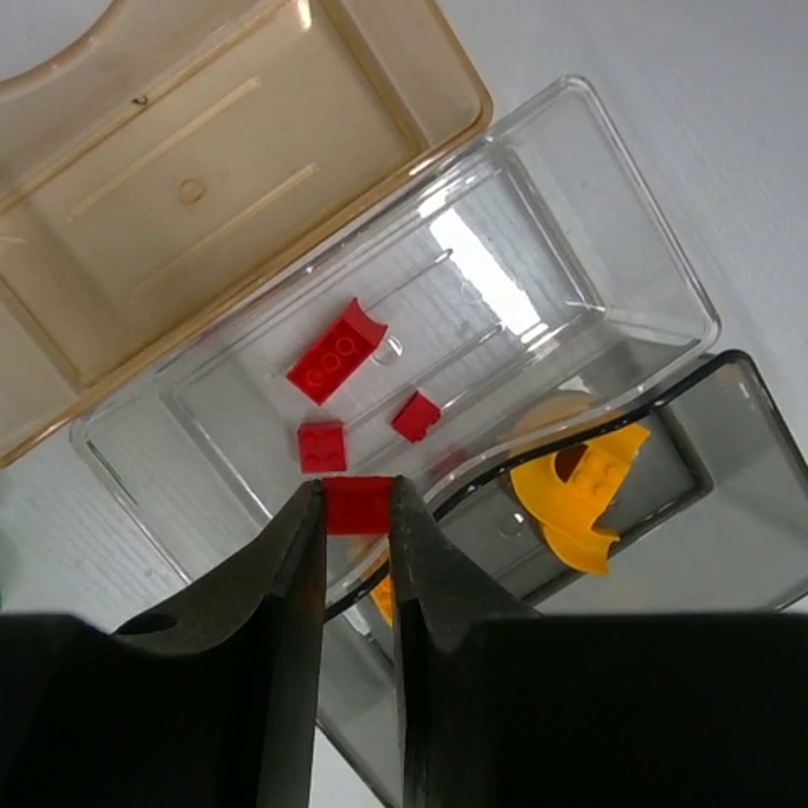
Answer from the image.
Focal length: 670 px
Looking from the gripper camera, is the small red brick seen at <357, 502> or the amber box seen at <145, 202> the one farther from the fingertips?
amber box
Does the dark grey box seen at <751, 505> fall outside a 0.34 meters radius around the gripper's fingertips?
Nope
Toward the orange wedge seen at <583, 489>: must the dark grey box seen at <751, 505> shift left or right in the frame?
left
